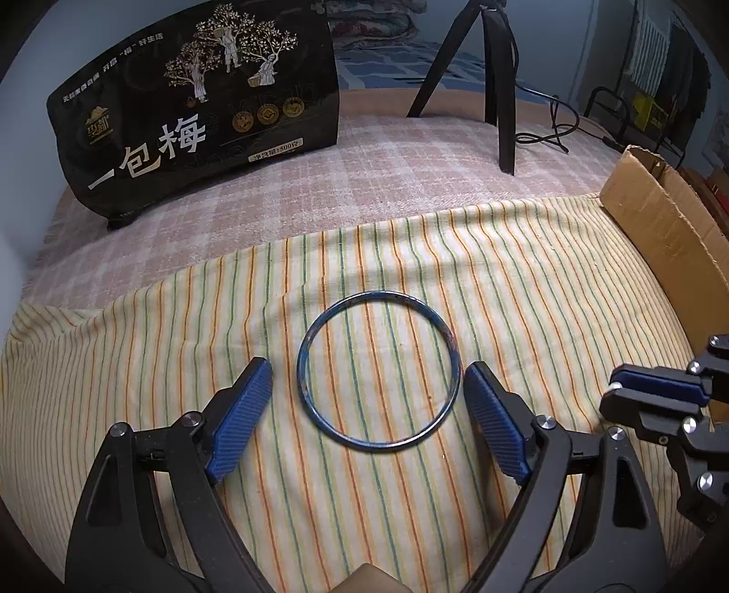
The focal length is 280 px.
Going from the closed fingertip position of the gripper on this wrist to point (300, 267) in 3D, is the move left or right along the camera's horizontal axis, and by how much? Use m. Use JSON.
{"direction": "left", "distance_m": 0.032}

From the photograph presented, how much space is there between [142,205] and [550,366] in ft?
0.974

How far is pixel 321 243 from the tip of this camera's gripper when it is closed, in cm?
6.4

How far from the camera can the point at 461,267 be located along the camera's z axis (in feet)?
0.454

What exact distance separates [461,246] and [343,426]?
10.8 centimetres

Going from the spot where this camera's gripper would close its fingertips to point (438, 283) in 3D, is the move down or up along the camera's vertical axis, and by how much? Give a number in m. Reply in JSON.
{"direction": "up", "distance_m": 0.037}

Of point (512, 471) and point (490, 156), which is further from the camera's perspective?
point (490, 156)

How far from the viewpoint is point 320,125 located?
7.72 inches

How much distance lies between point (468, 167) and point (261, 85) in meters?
0.172

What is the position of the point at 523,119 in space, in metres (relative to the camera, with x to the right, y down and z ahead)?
(0.212, -0.226, 0.283)

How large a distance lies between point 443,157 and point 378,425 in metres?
0.201

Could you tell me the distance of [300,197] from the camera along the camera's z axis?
0.174 meters

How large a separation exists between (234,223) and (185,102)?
10.6cm

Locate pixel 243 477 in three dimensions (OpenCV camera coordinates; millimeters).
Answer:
(-47, 74, 84)

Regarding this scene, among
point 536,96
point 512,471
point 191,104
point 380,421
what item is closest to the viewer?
point 512,471

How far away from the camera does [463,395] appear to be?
0.105 m

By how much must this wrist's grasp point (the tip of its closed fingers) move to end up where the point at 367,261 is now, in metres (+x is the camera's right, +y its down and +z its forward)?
(0.002, -0.048, 0.009)

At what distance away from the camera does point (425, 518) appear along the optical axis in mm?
77

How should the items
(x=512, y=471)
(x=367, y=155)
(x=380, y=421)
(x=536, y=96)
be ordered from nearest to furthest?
(x=512, y=471) → (x=380, y=421) → (x=367, y=155) → (x=536, y=96)

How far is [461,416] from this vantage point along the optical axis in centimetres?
10.0

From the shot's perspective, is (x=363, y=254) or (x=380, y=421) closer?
(x=380, y=421)

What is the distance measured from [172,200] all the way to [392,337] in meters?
0.200

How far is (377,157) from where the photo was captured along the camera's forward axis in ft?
0.670

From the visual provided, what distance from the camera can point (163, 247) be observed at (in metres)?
0.151

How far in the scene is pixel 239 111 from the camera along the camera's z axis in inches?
6.33

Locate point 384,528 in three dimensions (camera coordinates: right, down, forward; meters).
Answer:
(0.007, 0.089, 0.075)

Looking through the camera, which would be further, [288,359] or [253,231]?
[253,231]
